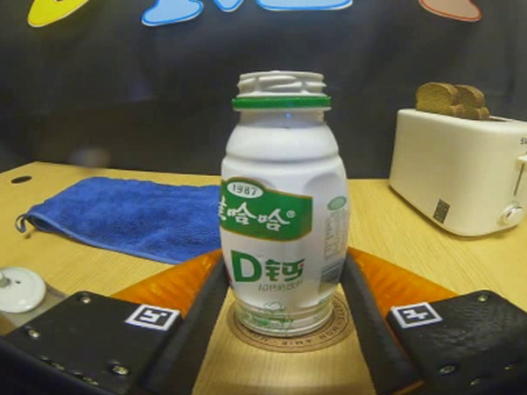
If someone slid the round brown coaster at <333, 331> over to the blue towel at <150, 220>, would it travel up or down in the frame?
Up
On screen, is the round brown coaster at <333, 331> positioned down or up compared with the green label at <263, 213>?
Down
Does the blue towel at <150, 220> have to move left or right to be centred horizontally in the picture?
Right
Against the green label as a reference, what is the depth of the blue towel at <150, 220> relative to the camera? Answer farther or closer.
Farther
